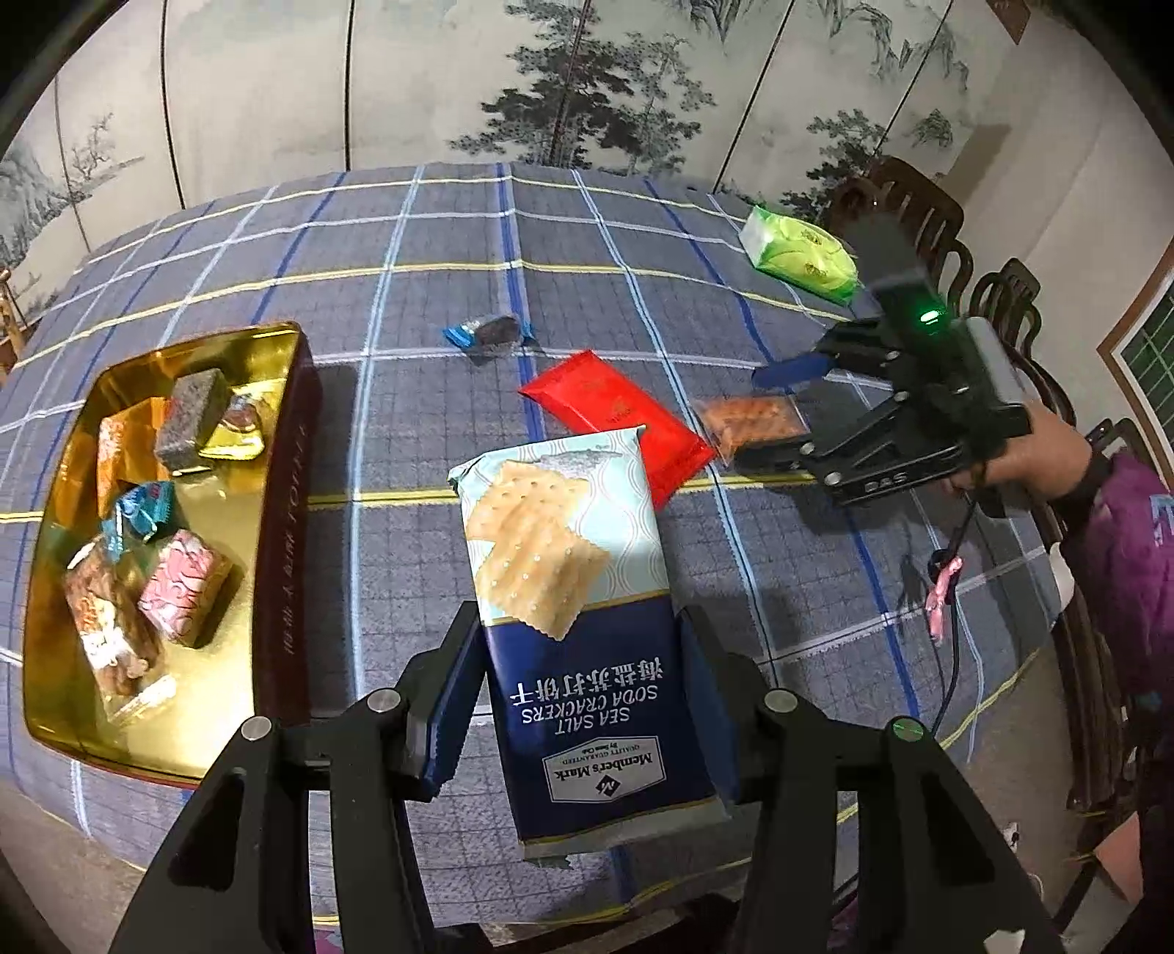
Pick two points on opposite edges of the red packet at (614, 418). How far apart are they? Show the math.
Real size: about 10.7 cm
Edges: (554, 367), (686, 480)
Size in pixels = sqrt((686 - 554)^2 + (480 - 367)^2) = 174 px
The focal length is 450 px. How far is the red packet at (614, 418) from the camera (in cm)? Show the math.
Distance from the camera = focal length * real size / size in pixels = 450 * 10.7 / 174 = 27.7 cm
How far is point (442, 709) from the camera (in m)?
0.073
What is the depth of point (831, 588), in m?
0.247
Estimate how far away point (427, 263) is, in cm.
32.5
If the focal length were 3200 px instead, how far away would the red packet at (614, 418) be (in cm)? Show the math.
Distance from the camera = focal length * real size / size in pixels = 3200 * 10.7 / 174 = 196.8 cm
